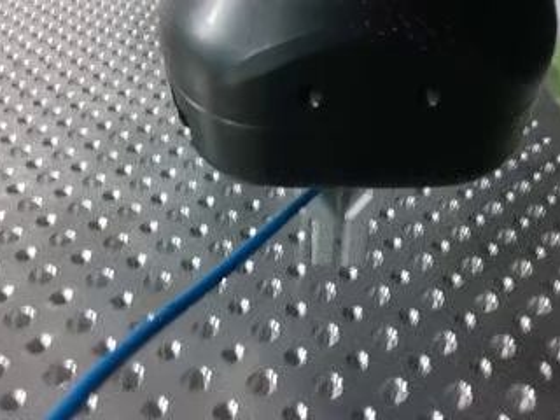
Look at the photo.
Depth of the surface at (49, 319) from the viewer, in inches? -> 6.9 in
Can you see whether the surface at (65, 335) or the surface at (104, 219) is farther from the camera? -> The surface at (104, 219)
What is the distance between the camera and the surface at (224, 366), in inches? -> 6.5 in
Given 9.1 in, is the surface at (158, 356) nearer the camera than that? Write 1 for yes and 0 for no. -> 1
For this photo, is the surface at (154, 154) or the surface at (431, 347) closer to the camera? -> The surface at (431, 347)
